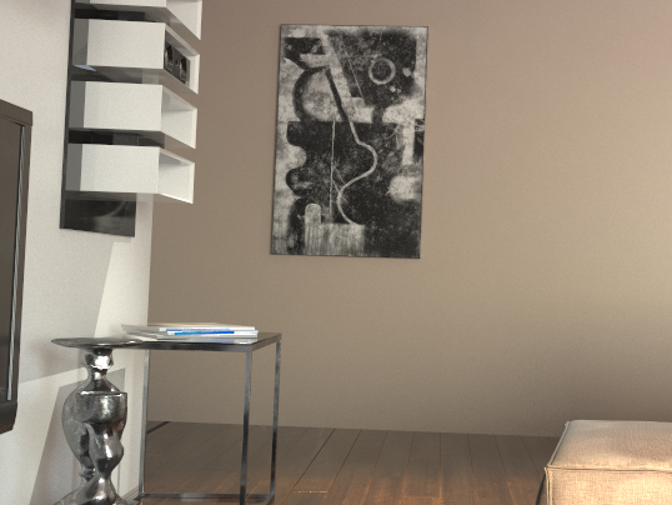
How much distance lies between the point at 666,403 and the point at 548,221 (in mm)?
1060

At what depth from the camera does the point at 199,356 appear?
5.79 meters

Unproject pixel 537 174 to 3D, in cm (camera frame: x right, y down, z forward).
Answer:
(99, -39, 538)

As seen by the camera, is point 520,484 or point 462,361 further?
point 462,361

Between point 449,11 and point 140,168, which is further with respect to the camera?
point 449,11

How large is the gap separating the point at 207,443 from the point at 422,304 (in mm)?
1211

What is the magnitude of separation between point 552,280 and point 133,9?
2694 mm

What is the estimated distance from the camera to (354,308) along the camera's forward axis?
560 centimetres

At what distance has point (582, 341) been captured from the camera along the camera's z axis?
530 centimetres

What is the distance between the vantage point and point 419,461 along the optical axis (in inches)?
182

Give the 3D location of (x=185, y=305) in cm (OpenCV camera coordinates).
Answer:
(-74, 27, 582)

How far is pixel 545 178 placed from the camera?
537 centimetres

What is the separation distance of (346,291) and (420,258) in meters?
0.41

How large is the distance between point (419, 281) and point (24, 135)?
3188 mm

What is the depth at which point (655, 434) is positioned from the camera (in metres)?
2.54

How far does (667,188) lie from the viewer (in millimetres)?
5212

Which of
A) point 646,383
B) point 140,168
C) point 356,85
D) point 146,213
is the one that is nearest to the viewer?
point 140,168

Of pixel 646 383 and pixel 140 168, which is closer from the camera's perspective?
pixel 140 168

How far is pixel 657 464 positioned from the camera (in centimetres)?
227

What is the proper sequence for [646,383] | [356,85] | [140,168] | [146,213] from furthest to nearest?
1. [356,85]
2. [646,383]
3. [146,213]
4. [140,168]

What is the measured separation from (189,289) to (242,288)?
277 millimetres

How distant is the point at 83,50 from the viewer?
10.9 feet

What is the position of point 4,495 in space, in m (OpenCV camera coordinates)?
(-0.79, 0.59, 2.92)
